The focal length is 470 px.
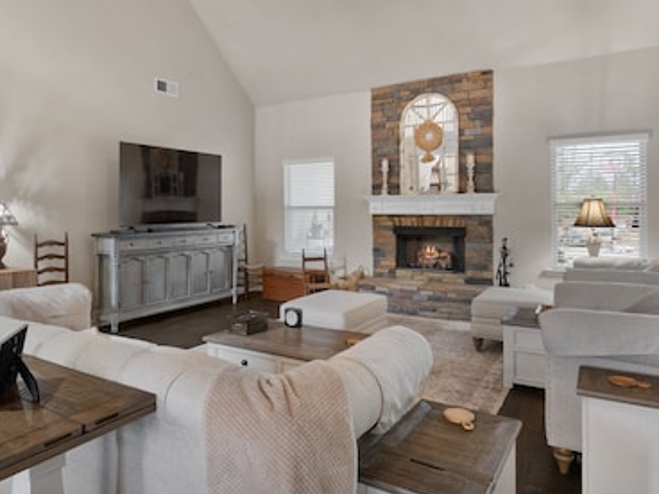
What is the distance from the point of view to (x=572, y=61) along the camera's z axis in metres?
5.50

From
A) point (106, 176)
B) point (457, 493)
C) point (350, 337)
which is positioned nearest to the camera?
point (457, 493)

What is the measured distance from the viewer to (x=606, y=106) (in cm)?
540

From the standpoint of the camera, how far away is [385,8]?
17.5 feet

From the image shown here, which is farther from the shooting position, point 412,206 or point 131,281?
point 412,206

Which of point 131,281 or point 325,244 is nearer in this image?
point 131,281

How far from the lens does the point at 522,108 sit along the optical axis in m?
5.73

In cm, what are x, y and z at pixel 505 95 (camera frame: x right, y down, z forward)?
(210, -184, 579)

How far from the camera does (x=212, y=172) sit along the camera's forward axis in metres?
6.33

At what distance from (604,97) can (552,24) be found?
1010 millimetres

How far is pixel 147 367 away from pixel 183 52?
5726mm

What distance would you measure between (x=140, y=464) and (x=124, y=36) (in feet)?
17.4

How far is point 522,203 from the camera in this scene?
5806 mm

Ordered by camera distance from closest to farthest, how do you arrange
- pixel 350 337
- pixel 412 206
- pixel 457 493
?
pixel 457 493 < pixel 350 337 < pixel 412 206

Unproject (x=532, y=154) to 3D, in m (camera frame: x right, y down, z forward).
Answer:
(2.35, -1.11, 5.71)

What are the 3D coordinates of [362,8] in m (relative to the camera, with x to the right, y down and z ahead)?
(0.37, -2.81, 5.40)

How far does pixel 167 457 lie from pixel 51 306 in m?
1.93

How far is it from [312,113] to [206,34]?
1889 mm

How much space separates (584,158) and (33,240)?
6019 mm

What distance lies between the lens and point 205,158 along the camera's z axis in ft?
20.3

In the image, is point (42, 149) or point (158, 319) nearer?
point (42, 149)

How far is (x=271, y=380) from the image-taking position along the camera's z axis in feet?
4.24

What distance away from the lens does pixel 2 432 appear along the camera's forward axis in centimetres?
109
